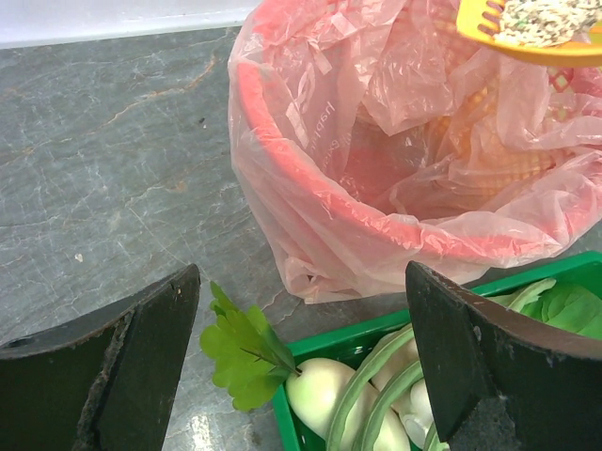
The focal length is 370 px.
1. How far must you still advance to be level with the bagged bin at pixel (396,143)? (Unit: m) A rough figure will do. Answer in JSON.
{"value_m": 0.21}
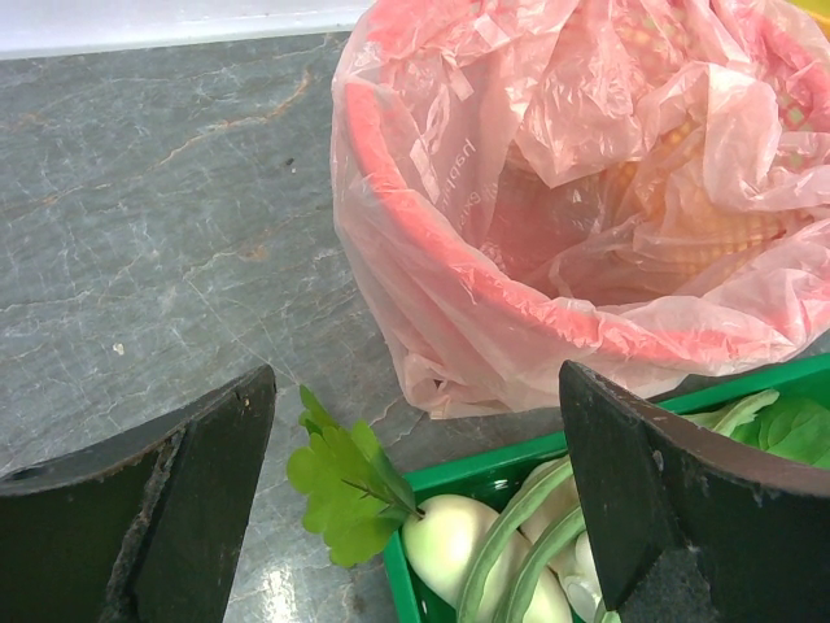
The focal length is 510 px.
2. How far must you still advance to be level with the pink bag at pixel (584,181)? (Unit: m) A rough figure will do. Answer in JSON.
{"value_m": 0.21}
